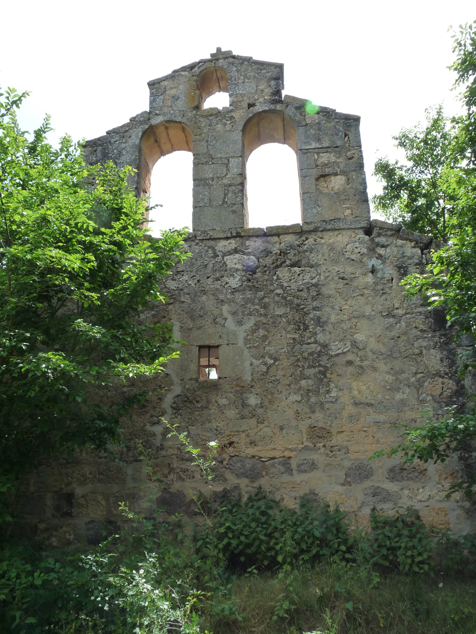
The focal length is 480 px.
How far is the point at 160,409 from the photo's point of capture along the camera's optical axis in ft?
16.2

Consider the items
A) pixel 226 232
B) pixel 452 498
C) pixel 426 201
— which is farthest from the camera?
pixel 426 201

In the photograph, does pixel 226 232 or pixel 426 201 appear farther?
pixel 426 201

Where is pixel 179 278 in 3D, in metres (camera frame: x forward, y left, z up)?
(5.31, 0.66, 0.43)

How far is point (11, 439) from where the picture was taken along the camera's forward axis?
12.8 feet

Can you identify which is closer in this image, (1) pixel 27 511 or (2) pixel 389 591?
(2) pixel 389 591

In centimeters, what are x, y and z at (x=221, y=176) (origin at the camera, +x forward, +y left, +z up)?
(575, 20, 169)

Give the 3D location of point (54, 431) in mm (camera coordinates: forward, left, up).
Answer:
(4285, 1649, -1027)

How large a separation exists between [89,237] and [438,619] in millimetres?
3755

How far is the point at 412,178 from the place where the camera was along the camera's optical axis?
10.2 metres

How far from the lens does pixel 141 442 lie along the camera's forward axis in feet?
15.9

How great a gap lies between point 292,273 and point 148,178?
2.50 meters

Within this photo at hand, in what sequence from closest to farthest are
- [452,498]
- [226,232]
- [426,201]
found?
[452,498] → [226,232] → [426,201]

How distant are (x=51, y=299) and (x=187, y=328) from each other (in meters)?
1.45

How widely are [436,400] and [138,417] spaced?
3004 millimetres

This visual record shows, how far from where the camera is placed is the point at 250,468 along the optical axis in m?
4.69

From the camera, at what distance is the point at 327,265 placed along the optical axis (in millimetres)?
5176

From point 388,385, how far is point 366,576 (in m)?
1.76

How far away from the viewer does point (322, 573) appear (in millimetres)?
3873

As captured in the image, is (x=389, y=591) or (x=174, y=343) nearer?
(x=389, y=591)

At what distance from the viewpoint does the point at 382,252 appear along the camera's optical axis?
5.18 meters

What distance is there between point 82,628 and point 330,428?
2.67 m

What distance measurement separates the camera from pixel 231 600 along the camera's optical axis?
3467 mm
